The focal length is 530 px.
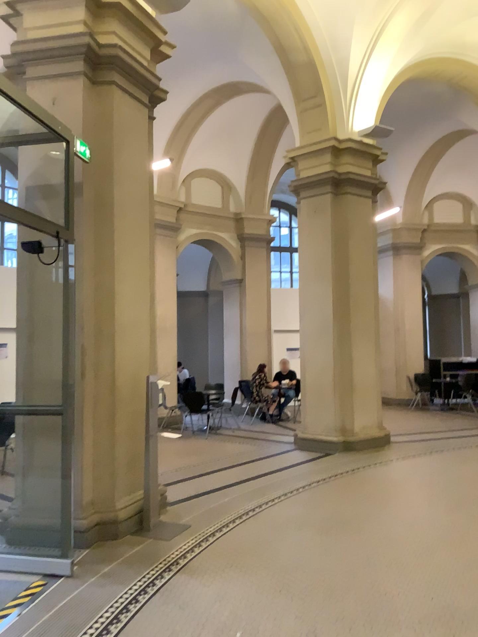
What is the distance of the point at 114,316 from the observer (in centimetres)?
479

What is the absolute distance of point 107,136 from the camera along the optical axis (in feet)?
15.9

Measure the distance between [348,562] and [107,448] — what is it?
2200 mm

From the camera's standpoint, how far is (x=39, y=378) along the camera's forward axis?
14.8 feet

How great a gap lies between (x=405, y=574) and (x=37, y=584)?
2.51 meters

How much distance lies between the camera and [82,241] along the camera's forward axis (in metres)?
4.54

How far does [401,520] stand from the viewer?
4.67 metres

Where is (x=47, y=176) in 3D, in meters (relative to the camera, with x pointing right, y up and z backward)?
(-1.64, 1.20, -4.54)

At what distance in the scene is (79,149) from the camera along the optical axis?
4457mm

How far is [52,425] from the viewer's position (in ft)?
14.7

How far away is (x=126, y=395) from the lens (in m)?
4.81

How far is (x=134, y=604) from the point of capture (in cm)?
329

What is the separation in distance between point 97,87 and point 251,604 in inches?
168

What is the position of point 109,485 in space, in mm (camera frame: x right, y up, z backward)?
(-1132, -1463, -4613)

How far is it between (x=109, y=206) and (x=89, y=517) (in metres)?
2.70

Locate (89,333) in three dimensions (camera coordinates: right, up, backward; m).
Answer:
(-1.30, -0.15, -4.59)

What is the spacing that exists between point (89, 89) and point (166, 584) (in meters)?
4.00
